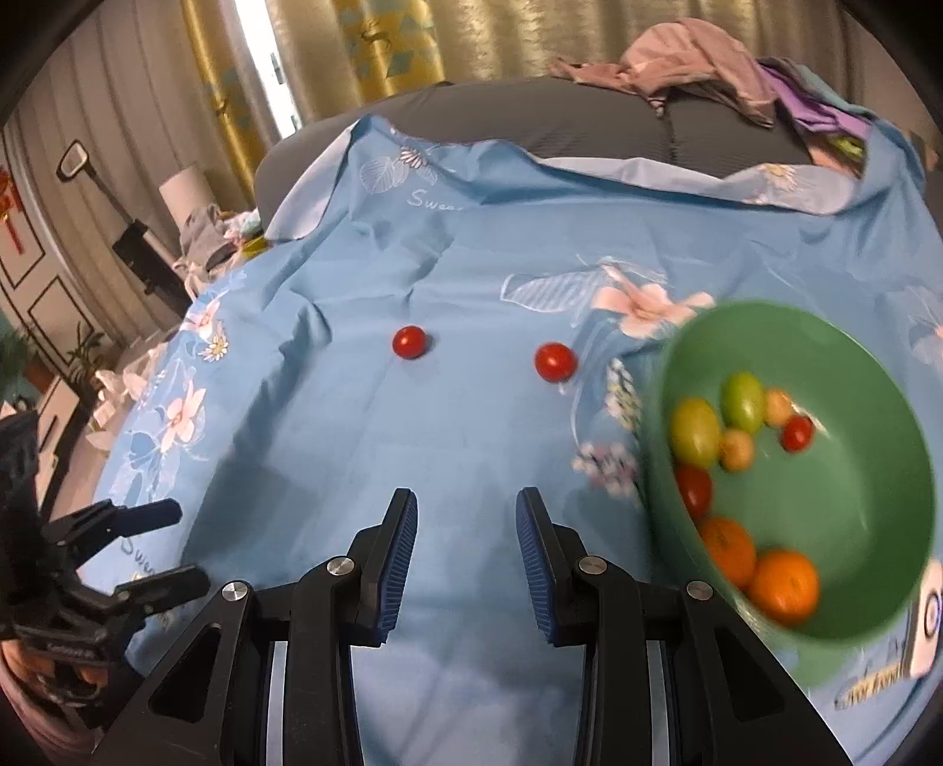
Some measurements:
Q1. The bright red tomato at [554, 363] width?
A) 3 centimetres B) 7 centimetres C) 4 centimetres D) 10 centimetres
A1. A

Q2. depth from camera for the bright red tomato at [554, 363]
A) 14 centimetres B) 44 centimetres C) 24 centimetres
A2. C

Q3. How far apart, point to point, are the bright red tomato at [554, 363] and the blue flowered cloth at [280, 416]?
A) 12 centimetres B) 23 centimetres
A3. B

